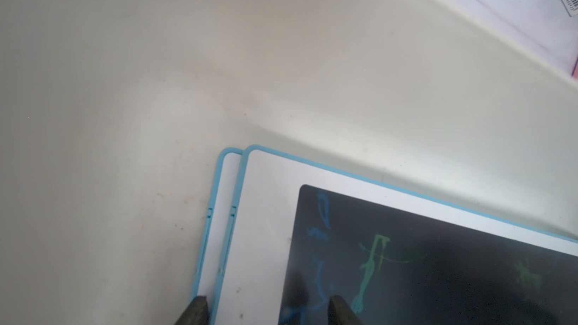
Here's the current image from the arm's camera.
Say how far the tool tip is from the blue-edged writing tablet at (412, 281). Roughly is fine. It's 8 centimetres.
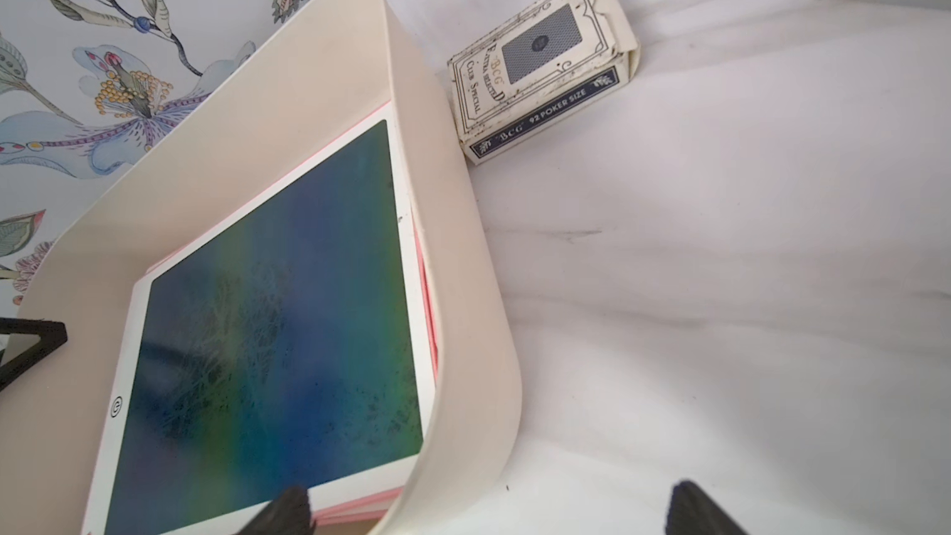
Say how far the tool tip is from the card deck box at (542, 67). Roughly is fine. It's 20 centimetres.
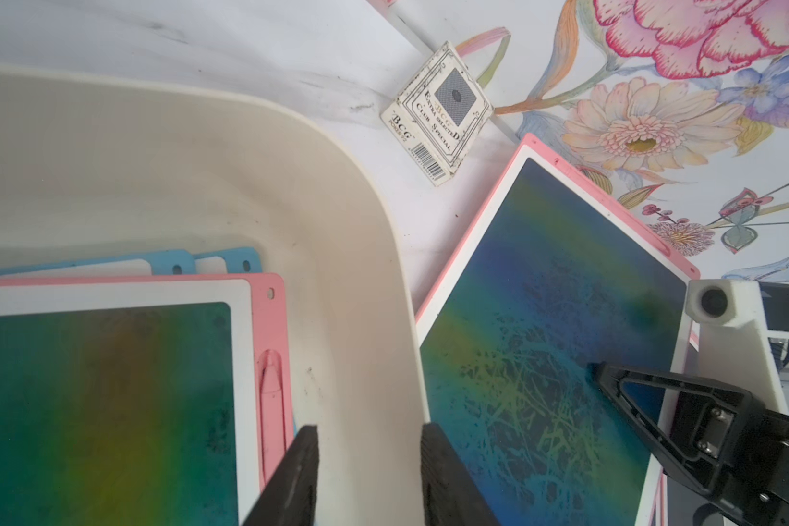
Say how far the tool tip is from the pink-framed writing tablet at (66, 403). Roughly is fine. It's 10 centimetres.
